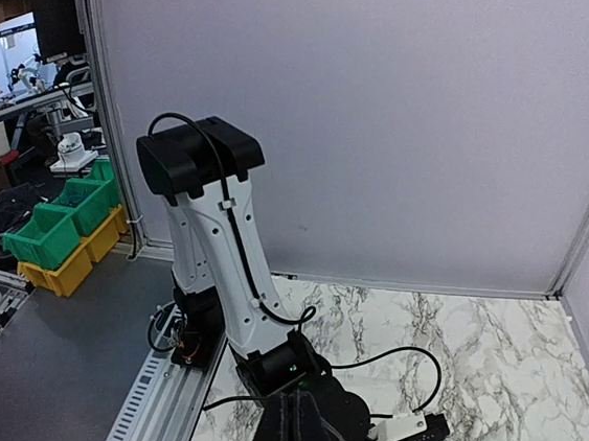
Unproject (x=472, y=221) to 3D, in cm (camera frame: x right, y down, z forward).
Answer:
(36.2, 0.0, 67.5)

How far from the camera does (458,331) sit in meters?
0.613

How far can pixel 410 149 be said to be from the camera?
0.619 metres

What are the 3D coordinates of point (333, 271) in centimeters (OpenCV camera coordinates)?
(8.7, 11.4, 80.3)

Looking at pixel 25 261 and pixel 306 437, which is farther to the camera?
pixel 25 261

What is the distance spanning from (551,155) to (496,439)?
517 millimetres

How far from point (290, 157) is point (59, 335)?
58.3cm

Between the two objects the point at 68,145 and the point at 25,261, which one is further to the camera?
the point at 68,145

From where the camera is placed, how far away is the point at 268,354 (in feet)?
1.143

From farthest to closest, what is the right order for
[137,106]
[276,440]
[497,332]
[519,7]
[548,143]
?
[137,106] → [497,332] → [548,143] → [519,7] → [276,440]

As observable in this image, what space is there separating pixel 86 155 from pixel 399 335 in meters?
1.201

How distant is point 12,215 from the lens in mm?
1165

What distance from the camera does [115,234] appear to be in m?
0.821

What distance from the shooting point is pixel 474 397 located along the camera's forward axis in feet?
1.620

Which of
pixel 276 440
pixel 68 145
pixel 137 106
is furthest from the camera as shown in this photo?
pixel 68 145

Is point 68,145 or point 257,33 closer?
point 257,33

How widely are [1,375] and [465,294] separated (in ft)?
3.224

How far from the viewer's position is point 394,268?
0.769m

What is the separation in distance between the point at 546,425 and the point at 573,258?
40.4 centimetres

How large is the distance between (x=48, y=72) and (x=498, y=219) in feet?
11.349

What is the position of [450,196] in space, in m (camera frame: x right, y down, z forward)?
(0.302, -0.046, 0.655)

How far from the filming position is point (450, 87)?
54.4cm

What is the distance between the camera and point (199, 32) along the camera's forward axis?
0.556 metres
